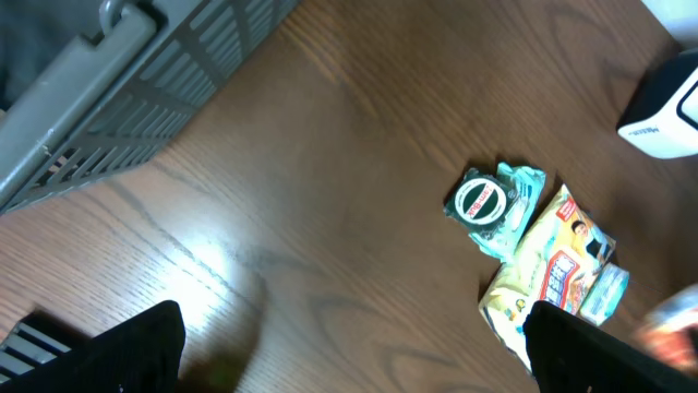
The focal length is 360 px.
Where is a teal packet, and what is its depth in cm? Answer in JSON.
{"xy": [507, 194], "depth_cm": 40.5}
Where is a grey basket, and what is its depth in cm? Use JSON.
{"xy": [85, 112], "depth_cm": 12.5}
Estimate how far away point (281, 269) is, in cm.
41.4
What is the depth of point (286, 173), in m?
0.404
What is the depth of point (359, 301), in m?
0.433
